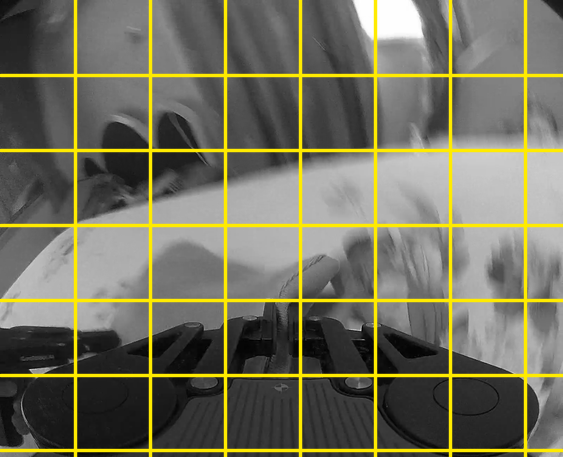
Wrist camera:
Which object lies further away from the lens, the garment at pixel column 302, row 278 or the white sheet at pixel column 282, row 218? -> The white sheet.
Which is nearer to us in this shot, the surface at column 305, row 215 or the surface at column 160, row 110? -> The surface at column 305, row 215.
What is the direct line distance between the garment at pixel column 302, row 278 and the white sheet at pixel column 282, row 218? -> Around 20.4 centimetres.
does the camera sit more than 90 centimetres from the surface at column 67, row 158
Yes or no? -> Yes.
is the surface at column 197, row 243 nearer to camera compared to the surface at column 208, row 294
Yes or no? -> No.
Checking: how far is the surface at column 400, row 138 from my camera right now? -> Around 110.9 centimetres.
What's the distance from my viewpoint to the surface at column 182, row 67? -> Around 116.0 centimetres.
